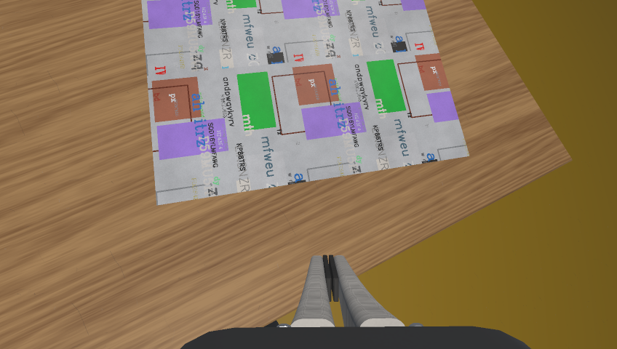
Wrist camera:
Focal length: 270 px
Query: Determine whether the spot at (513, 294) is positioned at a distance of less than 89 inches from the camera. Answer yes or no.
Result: Yes.
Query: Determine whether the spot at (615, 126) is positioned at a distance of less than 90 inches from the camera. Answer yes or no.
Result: Yes.
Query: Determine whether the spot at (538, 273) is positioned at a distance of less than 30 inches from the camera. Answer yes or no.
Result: No.
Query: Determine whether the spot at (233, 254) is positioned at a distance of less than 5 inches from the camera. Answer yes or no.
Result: No.
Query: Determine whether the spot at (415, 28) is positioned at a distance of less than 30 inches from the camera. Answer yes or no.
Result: Yes.
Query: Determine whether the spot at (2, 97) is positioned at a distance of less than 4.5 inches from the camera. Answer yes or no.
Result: No.
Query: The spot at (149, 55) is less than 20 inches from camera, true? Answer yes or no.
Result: Yes.
